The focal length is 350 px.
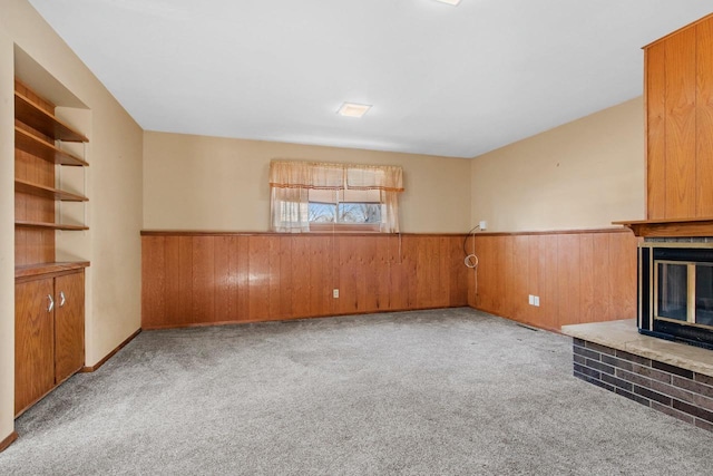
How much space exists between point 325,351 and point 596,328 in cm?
217

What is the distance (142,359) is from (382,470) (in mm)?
2437

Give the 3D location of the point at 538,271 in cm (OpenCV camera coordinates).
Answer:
(215, 39, 418)

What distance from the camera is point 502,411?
2.06 metres

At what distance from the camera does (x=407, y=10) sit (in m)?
2.01

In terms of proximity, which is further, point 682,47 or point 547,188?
point 547,188

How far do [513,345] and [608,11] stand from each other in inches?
106

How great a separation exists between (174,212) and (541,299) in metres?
4.44

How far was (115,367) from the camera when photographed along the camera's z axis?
2828 mm

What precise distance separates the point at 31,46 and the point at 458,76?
2761 mm

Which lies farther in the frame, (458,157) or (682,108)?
(458,157)

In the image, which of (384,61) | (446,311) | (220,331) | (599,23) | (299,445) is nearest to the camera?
(299,445)

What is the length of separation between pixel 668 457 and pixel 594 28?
2354 mm

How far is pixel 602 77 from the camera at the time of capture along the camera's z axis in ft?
9.18

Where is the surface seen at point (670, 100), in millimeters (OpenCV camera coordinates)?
(2031, -888, 2297)

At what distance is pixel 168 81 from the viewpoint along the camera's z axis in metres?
2.89

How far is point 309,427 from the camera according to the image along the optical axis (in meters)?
1.91

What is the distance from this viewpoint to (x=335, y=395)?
231 centimetres

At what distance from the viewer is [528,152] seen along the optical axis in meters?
4.38

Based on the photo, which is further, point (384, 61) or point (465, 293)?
point (465, 293)

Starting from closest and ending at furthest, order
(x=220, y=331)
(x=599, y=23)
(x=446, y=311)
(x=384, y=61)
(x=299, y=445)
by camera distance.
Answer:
1. (x=299, y=445)
2. (x=599, y=23)
3. (x=384, y=61)
4. (x=220, y=331)
5. (x=446, y=311)

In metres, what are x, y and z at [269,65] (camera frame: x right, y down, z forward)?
(-0.65, -1.28, 2.63)

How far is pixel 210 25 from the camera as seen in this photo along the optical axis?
84.7 inches
